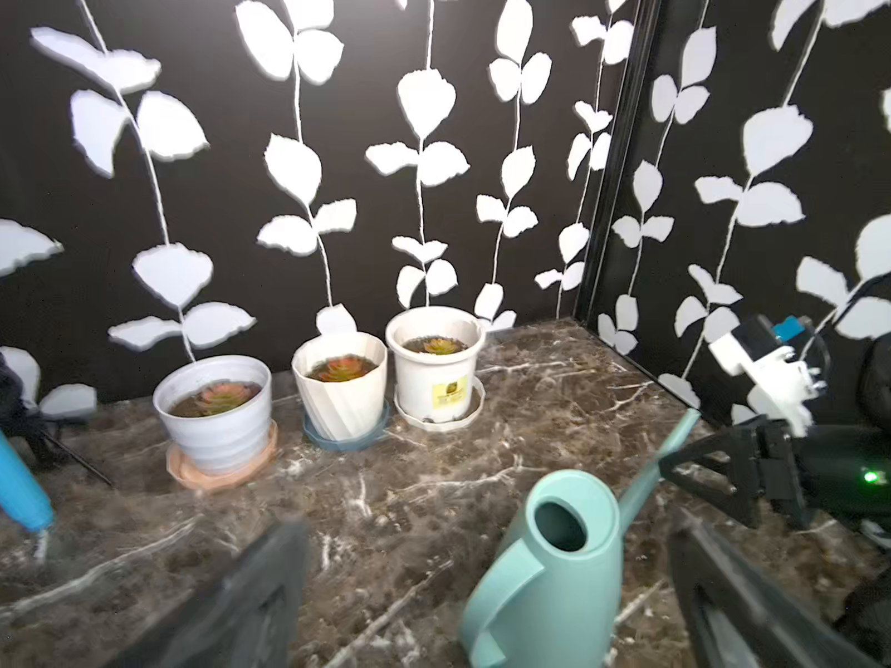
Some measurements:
The separation between the fingertips and the handle at pixel (515, 569) measures 26.3 cm.
The left/right gap between the gripper fingers and the watering can measures 4.5 cm to the right.
Counting only the direction the gripper points, the watering can is ahead of the jaw tips by 12.1 cm.
